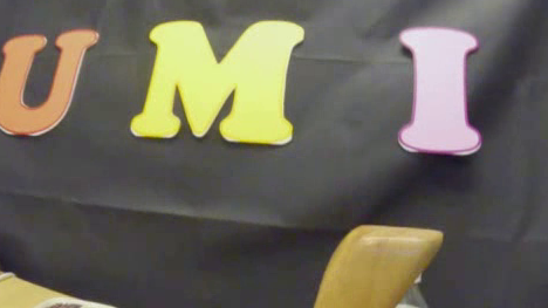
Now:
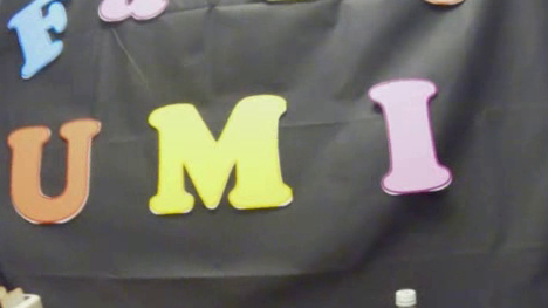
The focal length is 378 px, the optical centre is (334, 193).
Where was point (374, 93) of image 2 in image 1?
[405, 36]
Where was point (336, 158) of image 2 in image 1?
[351, 99]
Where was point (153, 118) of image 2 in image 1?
[155, 33]
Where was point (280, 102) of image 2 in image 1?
[298, 31]
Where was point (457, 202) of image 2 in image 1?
[482, 174]
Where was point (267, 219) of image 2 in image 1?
[260, 158]
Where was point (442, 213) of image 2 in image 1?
[462, 184]
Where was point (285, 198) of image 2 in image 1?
[283, 135]
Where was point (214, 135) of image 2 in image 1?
[217, 56]
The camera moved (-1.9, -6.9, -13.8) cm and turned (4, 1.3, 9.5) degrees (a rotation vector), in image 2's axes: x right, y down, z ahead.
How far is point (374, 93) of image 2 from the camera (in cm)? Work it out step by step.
In image 1: (405, 36)
Lens distortion: too large to triangulate
Depth ≈ 90.7 cm
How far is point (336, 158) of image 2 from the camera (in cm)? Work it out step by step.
In image 1: (351, 99)
Lens distortion: too large to triangulate
Depth ≈ 90.6 cm
